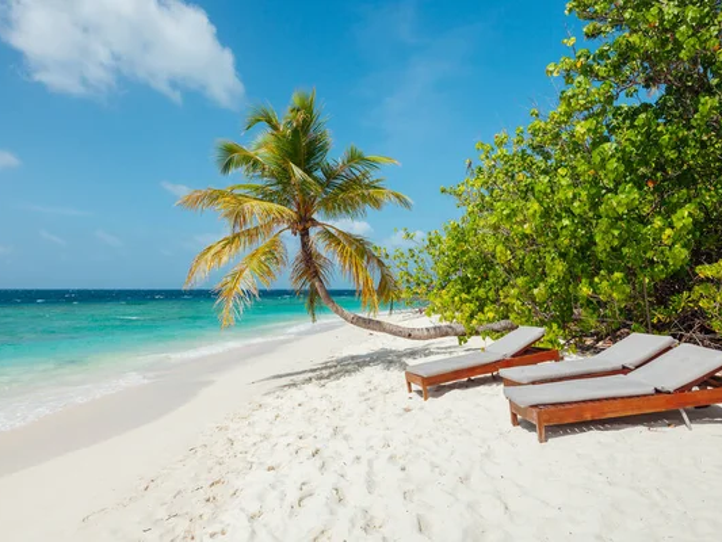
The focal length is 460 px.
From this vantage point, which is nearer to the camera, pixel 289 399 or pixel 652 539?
pixel 652 539

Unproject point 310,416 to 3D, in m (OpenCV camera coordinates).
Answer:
(-0.67, 1.93, 6.16)

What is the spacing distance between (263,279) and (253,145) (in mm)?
2984

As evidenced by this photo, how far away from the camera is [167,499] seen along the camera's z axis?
420 centimetres

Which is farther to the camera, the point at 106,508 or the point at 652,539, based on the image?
the point at 106,508

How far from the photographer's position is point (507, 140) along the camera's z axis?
944 centimetres

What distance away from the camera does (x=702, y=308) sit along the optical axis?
672 centimetres

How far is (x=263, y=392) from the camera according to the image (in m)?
8.68

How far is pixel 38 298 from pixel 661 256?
86.0 metres

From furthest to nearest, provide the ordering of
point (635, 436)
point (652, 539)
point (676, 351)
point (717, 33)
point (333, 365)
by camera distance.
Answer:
point (333, 365) > point (717, 33) > point (676, 351) > point (635, 436) > point (652, 539)

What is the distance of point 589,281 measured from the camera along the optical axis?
710 centimetres

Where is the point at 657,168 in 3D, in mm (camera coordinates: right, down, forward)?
(4453, -1536, 6938)

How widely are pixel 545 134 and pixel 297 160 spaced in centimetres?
471

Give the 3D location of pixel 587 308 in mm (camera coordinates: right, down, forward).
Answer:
(3530, 581, 7221)

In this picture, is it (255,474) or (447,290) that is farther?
(447,290)

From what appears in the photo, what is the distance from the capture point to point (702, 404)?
4.36m

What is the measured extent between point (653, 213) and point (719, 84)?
6.22 ft

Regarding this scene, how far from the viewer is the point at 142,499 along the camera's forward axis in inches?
168

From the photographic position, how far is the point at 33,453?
6.13 metres

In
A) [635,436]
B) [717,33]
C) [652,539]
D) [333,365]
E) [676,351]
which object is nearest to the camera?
[652,539]

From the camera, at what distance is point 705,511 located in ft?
9.57

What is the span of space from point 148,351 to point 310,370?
841cm

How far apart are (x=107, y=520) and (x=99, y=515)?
0.73 feet
